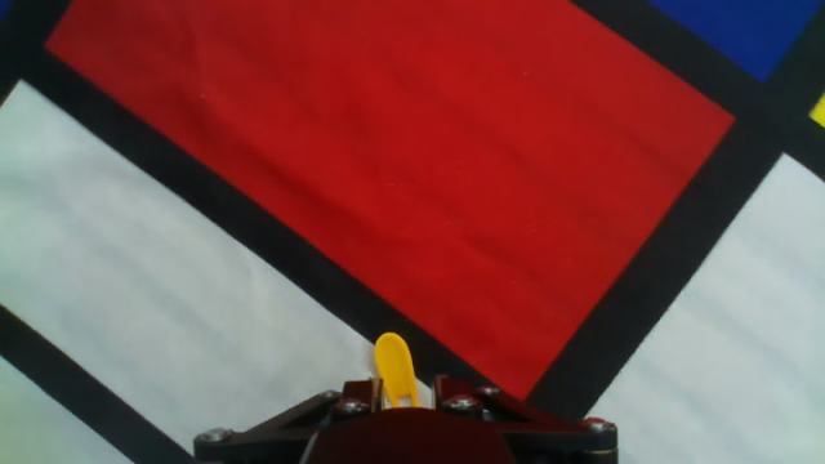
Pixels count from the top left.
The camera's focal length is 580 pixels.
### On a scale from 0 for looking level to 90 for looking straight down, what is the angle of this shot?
roughly 86°

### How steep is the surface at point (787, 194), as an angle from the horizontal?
roughly 0°

